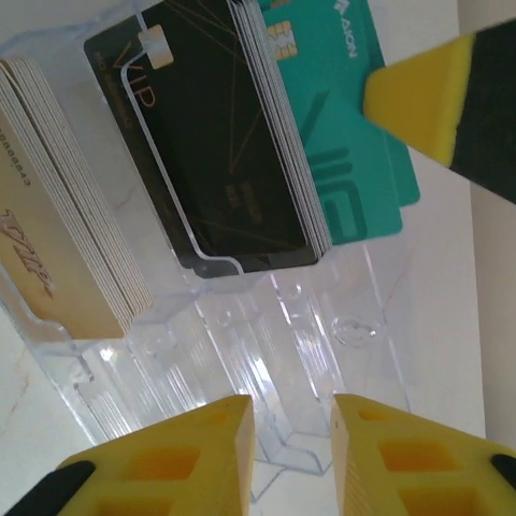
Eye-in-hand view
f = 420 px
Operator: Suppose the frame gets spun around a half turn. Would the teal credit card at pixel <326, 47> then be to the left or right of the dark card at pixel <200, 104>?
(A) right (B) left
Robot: (B)
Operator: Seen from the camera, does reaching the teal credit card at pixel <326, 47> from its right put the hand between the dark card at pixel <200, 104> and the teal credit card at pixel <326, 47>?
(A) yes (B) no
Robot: (B)
